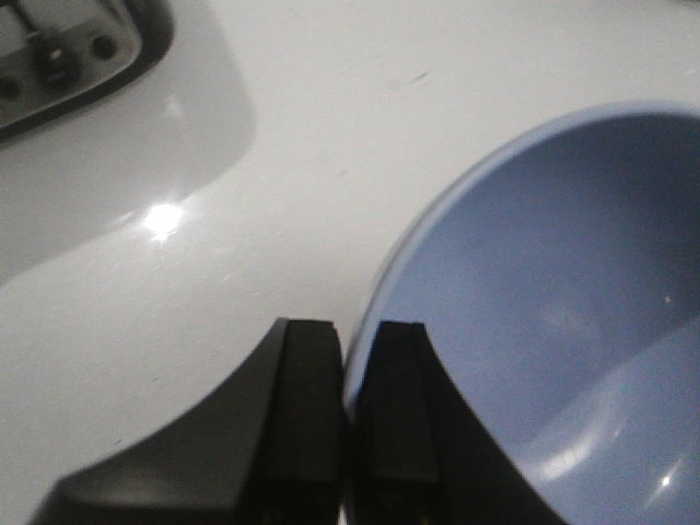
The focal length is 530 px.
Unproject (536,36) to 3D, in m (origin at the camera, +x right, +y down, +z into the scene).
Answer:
(0.136, -0.148, 0.397)

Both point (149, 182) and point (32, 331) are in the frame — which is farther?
point (149, 182)

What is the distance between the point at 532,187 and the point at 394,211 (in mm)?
210

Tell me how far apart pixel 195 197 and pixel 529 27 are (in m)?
0.27

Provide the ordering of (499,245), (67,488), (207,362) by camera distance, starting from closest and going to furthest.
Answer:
1. (67,488)
2. (499,245)
3. (207,362)

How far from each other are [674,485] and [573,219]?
0.08 meters

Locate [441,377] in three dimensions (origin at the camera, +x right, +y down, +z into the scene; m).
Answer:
(0.016, 0.025, 0.097)

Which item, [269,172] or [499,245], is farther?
[269,172]

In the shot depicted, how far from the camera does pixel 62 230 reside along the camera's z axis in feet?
1.13

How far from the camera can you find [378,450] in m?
0.08

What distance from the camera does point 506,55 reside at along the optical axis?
0.39 meters

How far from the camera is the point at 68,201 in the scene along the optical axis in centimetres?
35.2

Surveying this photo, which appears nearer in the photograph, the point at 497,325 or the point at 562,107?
the point at 497,325

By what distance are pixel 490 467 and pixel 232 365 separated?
0.26 metres

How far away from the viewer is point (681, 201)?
149 mm

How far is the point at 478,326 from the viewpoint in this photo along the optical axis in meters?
0.15

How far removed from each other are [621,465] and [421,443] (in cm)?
11.1

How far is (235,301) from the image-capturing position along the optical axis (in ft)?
1.08

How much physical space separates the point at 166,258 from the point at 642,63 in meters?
0.36

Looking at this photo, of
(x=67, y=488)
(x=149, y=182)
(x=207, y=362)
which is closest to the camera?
(x=67, y=488)

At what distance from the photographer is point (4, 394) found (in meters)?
0.31

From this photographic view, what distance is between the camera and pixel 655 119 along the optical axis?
13.2cm

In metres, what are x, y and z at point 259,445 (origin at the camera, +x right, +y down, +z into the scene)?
(-0.013, 0.029, 0.075)
